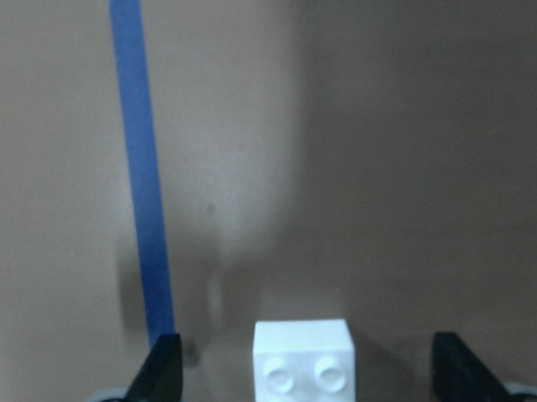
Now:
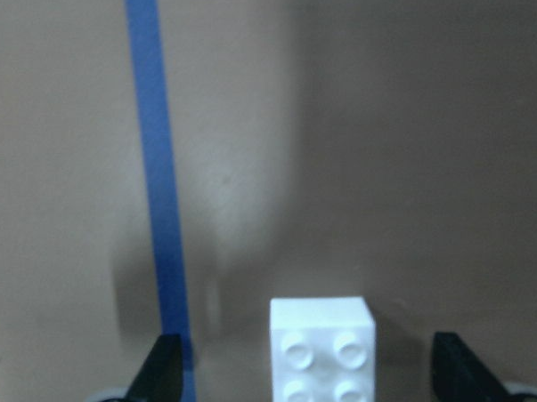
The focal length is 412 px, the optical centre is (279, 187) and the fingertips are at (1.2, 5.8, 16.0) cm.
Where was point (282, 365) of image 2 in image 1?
[264, 388]
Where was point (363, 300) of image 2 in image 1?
[345, 323]
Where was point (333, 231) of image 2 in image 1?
[315, 256]
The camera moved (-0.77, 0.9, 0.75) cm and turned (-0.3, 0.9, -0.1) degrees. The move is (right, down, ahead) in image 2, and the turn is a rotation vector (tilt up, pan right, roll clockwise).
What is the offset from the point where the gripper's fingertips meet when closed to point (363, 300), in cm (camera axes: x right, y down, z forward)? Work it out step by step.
In image 1: (345, 323)
Lens distortion: small
Corrected for the turn = (345, 323) rotated by (0.3, -0.9, 0.1) degrees = (338, 320)
Disparity in x = 338 − 363 = -25 px
Pixels from centre = 338 − 279 = 59 px
Depth = (focal length × move right − pixels from centre × move ahead) ÷ disparity = (412 × (-0.77) − 59 × 0.75) ÷ (-25) = (-317.24 − 44.25) ÷ (-25) = -361.49 ÷ (-25) = 14.5 cm
Right of the camera = (x − centre x) × depth ÷ focal length = (363 − 279) × 14.5 ÷ 412 = 3.0 cm
Down from the camera = (y − centre y) × depth ÷ focal length = (300 − 187) × 14.5 ÷ 412 = 4.0 cm
From the fingertips = (right, down, depth) − fingertips = (3.0, 4.0, 14.5) − (1.2, 5.8, 16.0) = (1.8, -1.8, -1.5) cm
If I closed now, would that point be between the fingertips? no
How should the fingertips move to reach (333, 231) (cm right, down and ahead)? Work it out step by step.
In image 1: (315, 256)
Lens distortion: small
Corrected for the turn = (315, 256) rotated by (0.3, -0.9, 0.1) degrees = (308, 254)
Disparity in x = 308 − 333 = -25 px
Pixels from centre = 308 − 279 = 29 px
Depth = (focal length × move right − pixels from centre × move ahead) ÷ disparity = (412 × (-0.77) − 29 × 0.75) ÷ (-25) = (-317.24 − 21.75) ÷ (-25) = -338.99 ÷ (-25) = 13.6 cm
Right of the camera = (x − centre x) × depth ÷ focal length = (333 − 279) × 13.6 ÷ 412 = 1.8 cm
Down from the camera = (y − centre y) × depth ÷ focal length = (231 − 187) × 13.6 ÷ 412 = 1.5 cm
From the fingertips = (right, down, depth) − fingertips = (1.8, 1.5, 13.6) − (1.2, 5.8, 16.0) = (0.6, -4.3, -2.4) cm
If I closed now, would that point be between the fingertips? no
